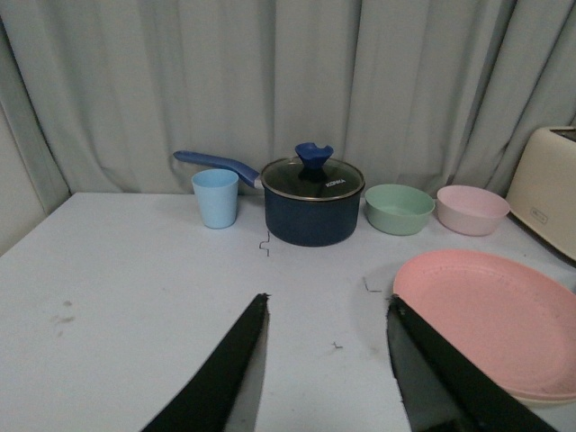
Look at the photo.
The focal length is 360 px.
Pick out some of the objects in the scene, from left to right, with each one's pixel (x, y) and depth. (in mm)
- gray curtain: [49, 186], 649 mm
- light blue cup: [215, 191], 565 mm
- dark blue saucepan: [311, 198], 518 mm
- green bowl: [400, 210], 673 mm
- gray curtain: [427, 95], 601 mm
- pink bowl: [464, 210], 680 mm
- pink plate: [510, 319], 432 mm
- cream toaster: [541, 194], 596 mm

